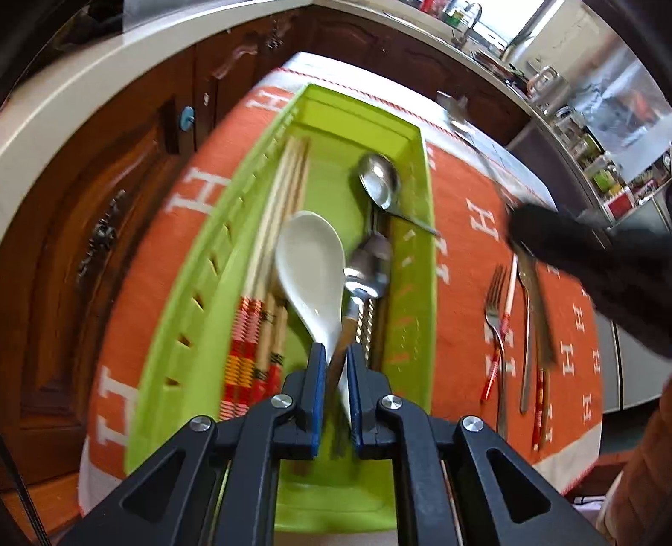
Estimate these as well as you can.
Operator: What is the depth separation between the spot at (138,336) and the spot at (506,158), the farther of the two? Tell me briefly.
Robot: By about 12.8 inches.
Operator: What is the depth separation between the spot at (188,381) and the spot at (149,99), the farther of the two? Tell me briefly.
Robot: By about 2.6 inches.
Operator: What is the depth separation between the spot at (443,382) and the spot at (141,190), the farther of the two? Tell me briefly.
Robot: By about 3.1 inches.
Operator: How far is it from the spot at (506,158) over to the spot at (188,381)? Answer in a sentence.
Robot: It comes to 24.6 inches.
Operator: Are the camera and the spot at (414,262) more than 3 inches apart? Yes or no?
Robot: yes
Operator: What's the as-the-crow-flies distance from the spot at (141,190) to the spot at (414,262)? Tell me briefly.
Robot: About 12.0 inches, straight-line.
